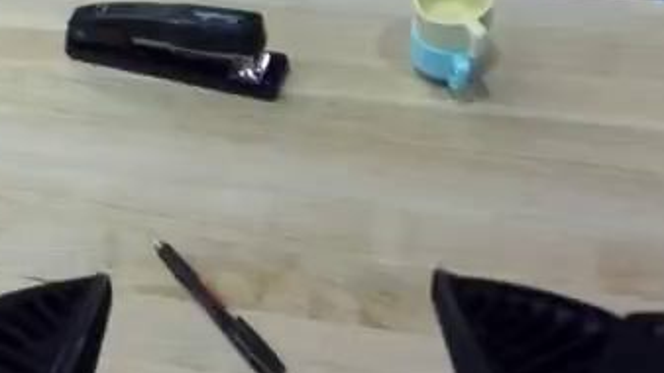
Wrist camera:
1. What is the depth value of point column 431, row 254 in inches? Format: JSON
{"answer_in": 19}
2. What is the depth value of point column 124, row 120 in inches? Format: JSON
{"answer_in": 22}
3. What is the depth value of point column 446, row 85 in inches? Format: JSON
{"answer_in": 22}
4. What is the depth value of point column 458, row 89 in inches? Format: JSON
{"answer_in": 22}
